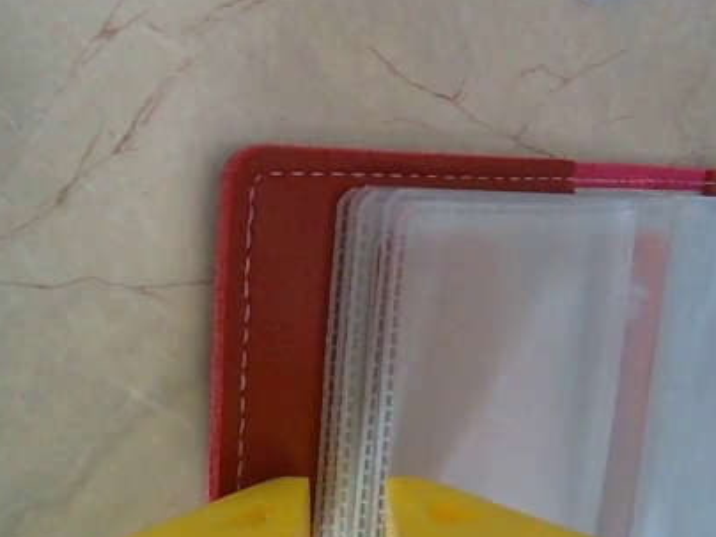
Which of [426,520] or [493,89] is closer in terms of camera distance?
[426,520]

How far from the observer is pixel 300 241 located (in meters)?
0.088

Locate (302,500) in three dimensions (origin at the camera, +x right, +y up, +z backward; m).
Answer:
(-0.007, -0.027, -0.082)

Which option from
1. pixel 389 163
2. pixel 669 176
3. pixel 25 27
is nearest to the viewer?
pixel 25 27

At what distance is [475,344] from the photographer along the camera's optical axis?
10.1 cm

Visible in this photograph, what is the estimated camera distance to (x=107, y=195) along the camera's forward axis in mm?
77

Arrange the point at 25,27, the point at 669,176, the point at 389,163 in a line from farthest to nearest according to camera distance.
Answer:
the point at 669,176
the point at 389,163
the point at 25,27

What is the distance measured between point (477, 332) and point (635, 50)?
0.061m

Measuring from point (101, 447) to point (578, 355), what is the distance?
0.248 feet

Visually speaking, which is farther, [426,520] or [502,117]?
[502,117]

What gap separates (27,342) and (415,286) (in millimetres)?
47

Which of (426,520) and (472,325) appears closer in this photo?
(426,520)

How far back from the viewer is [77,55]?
0.072m

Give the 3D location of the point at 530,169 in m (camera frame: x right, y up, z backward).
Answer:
(0.027, 0.016, -0.110)

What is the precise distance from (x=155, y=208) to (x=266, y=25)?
2.6 centimetres

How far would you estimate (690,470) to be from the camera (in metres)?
0.148

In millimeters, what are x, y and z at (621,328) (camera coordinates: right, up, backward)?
(46, -11, -123)

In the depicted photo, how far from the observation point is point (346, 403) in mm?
93

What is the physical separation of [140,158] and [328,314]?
31 mm

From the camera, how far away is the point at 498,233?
0.324 ft

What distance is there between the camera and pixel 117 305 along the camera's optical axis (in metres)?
0.080

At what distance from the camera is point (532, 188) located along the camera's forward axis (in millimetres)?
110

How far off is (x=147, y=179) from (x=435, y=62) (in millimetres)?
44
